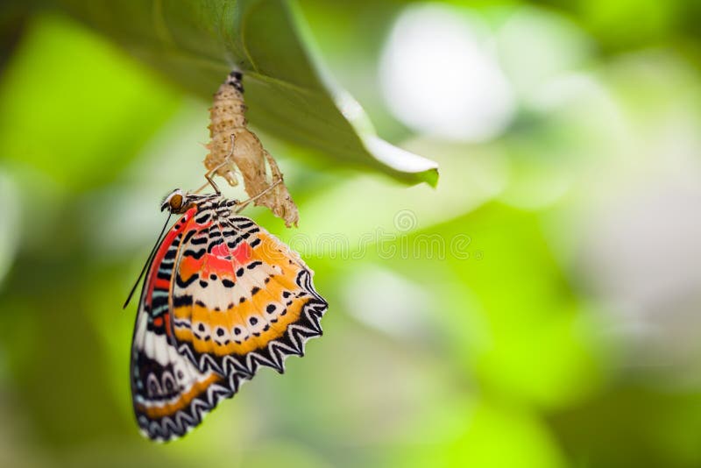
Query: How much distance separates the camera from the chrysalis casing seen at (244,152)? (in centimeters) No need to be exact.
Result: about 17 cm
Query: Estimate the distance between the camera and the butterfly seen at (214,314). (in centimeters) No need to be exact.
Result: about 19 cm
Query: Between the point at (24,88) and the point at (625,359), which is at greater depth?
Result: the point at (625,359)
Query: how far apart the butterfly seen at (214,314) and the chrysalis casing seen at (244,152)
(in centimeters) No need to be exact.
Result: about 4 cm
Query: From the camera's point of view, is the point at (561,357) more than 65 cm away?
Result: no
